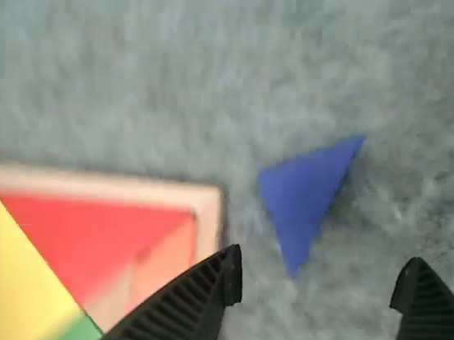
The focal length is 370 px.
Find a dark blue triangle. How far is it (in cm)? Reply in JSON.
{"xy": [299, 188], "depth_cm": 16.6}
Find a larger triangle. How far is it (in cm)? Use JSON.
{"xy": [86, 239], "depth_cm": 17.8}
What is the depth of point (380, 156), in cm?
16.8
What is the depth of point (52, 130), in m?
0.19
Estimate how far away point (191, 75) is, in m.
0.18
